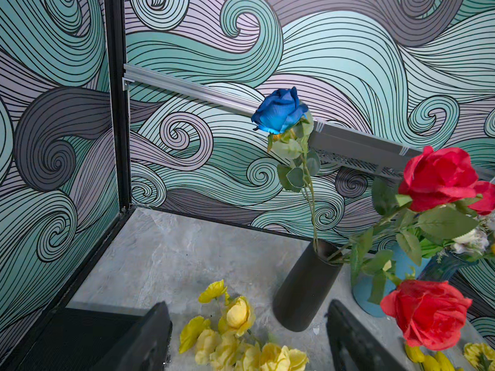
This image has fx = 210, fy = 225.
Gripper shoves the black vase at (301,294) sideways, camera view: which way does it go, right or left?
Right.

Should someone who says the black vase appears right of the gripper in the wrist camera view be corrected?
No.

